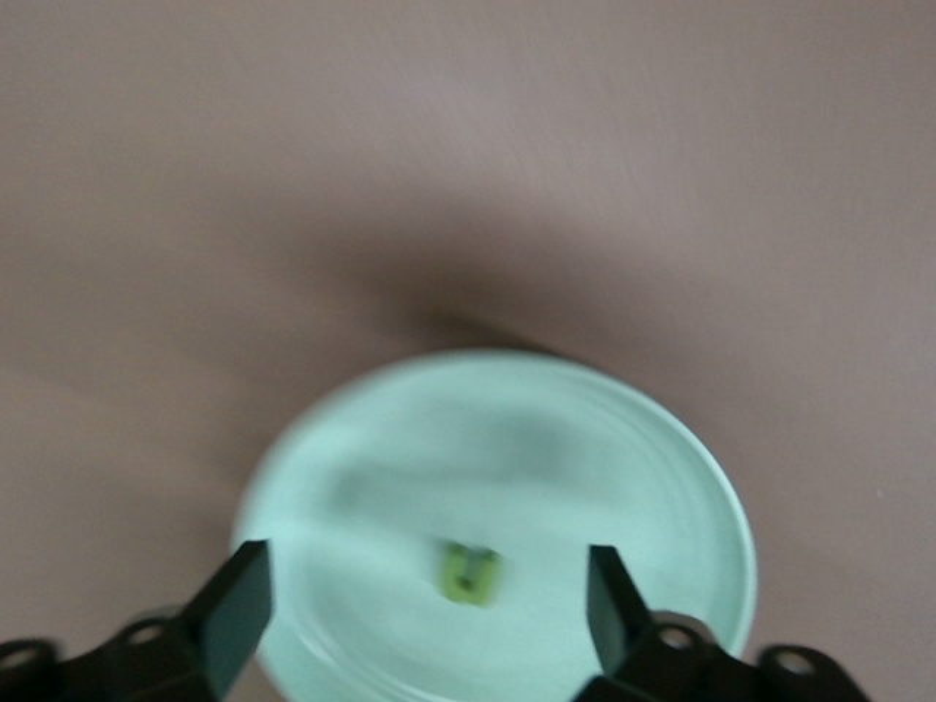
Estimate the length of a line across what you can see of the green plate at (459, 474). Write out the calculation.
Real span ≈ 20.8 cm
Edges: (236, 526), (748, 526)
Apparent span = 748 − 236 = 512 px
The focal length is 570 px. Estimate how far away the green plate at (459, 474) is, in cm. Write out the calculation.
Depth = focal length × real span ÷ apparent span = 570 × 20.8 ÷ 512 = 23.2 cm
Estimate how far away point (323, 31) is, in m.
0.193
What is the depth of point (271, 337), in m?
0.221
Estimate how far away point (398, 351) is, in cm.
22.1
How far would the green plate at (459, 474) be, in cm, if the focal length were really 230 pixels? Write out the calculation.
Depth = focal length × real span ÷ apparent span = 230 × 20.8 ÷ 512 = 9.3 cm
